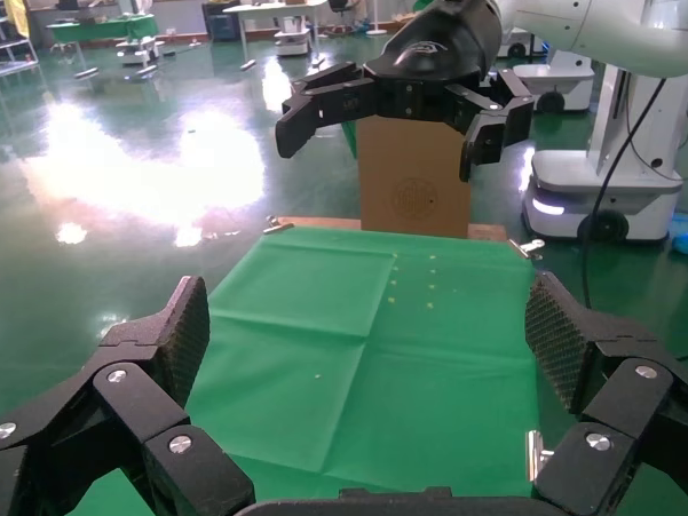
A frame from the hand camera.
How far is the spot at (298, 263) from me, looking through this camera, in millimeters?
roughly 978 millimeters

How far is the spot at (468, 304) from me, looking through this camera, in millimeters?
roughly 883 millimeters

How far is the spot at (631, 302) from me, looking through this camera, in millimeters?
roughly 1849 millimeters

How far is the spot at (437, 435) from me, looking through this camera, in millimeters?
roughly 655 millimeters

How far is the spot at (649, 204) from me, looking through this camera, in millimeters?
roughly 2089 millimeters

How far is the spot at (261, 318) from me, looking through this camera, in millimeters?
roughly 842 millimeters

